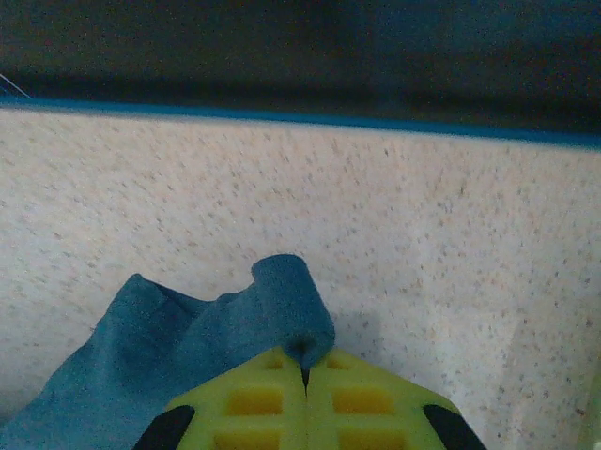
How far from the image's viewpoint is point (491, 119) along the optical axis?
10.01 inches

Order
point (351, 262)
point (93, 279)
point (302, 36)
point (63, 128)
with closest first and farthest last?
point (302, 36) → point (351, 262) → point (93, 279) → point (63, 128)

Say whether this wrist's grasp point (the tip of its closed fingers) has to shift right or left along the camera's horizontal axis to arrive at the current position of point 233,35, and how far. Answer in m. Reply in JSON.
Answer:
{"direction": "left", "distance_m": 0.043}

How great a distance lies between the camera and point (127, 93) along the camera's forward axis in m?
0.307

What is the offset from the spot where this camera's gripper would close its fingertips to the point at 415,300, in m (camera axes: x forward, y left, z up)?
(0.137, -0.070, -0.010)

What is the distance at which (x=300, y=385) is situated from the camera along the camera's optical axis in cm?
7.0

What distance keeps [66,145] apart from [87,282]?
0.120 metres

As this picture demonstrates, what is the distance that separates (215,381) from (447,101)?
24.1 centimetres

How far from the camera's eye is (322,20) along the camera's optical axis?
200 millimetres

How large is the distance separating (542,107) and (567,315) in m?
0.133

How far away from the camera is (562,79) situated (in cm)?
21.1

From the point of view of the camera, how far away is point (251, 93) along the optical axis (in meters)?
0.280

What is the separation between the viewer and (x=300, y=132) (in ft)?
0.896

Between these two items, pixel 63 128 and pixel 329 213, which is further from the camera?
pixel 63 128

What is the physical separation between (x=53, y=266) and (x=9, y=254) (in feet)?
0.135

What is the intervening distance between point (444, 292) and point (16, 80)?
383 millimetres

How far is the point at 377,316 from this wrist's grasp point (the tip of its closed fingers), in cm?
14.6

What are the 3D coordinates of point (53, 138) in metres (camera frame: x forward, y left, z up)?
(0.305, 0.208, 0.076)

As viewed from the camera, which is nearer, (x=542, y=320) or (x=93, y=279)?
(x=542, y=320)

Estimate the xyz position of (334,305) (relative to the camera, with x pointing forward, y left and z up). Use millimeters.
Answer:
(236, -21, -49)

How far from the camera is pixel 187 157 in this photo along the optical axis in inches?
11.06

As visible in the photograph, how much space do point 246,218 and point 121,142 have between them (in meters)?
0.127

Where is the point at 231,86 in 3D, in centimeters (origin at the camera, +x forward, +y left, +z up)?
(27.5, 5.3, 10.7)

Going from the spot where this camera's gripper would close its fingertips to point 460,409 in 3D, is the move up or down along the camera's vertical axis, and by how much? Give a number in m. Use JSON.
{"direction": "down", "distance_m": 0.070}

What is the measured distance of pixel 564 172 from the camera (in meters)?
0.238

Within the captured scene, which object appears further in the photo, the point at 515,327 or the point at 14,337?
the point at 14,337

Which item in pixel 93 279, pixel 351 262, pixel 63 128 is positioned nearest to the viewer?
pixel 351 262
